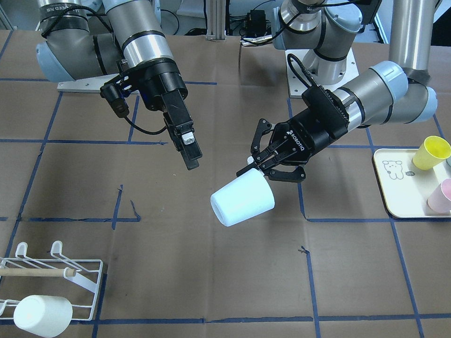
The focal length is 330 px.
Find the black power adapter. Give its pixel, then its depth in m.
(258, 24), 2.218 m
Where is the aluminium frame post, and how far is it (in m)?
(216, 9), 1.093 m
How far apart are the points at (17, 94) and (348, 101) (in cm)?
101.8
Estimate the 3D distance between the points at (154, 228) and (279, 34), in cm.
63.8
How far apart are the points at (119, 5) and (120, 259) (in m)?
0.56
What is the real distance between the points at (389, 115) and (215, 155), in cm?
47.8
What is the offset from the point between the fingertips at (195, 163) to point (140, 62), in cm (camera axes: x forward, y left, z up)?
-2.2, 8.4, 15.9
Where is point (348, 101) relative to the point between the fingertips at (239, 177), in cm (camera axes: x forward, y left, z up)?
-2.2, -17.5, 12.3
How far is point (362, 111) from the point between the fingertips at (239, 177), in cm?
23.3
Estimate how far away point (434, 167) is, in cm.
96.1
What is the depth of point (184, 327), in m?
0.72
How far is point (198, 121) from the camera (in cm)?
100.6
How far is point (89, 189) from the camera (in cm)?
87.8
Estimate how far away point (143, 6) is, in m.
0.53
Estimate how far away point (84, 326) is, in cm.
71.5
